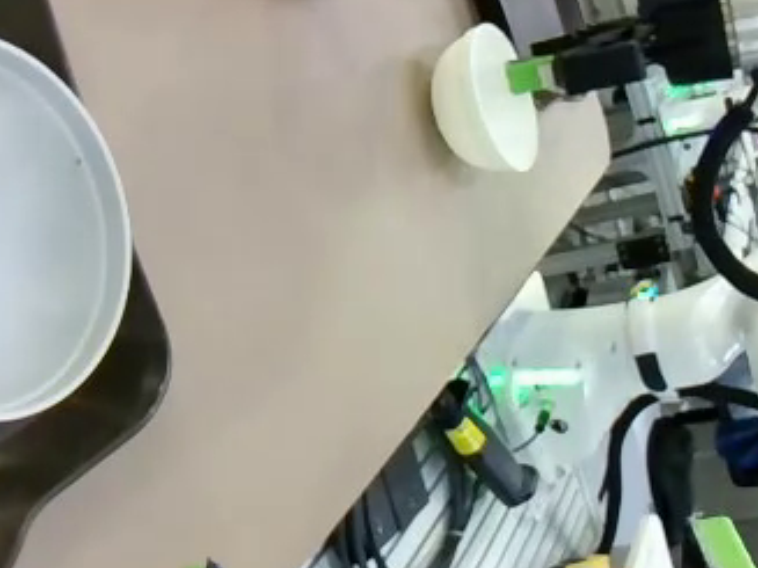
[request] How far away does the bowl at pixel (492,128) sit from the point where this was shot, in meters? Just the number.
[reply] 0.613
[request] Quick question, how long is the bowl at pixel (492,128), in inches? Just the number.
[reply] 4.2
